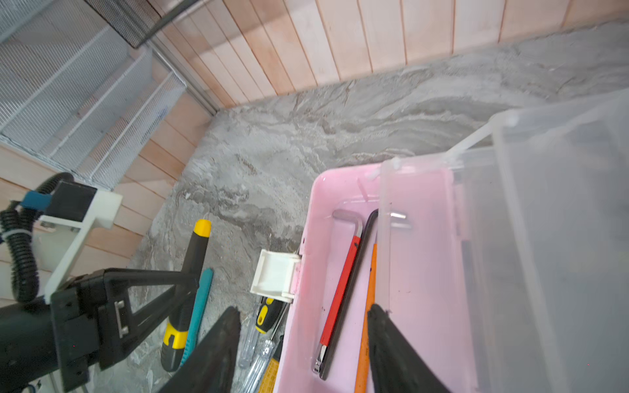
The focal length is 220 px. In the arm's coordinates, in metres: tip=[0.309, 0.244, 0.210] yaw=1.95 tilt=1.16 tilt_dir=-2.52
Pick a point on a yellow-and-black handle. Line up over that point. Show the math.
Yellow-and-black handle: at (173, 346)
Spot straight below the gripper: (386, 344)
Offset right in the image ≈ -0.188 m
Offset up in the image ≈ -0.001 m
Image right, in the arm's axes = (cos(yaw), sin(yaw)) = (cos(1.95), sin(1.95)) = (-0.370, 0.929)
Image up, in the arm's axes = (-sin(yaw), cos(yaw)) = (-0.929, -0.370)
Move = offset right × image right + offset up × image up = -0.188 × (-0.370, 0.929) + (-0.001) × (-0.929, -0.370) = (0.070, -0.174) m
Target = tip + move = (0.309, 0.244) + (0.070, -0.174) = (0.379, 0.070) m
Distance to move = √(0.070² + (-0.174)²) = 0.188 m
Lined up to begin with (within 0.02 m)? 0.188 ≥ 0.02, so no
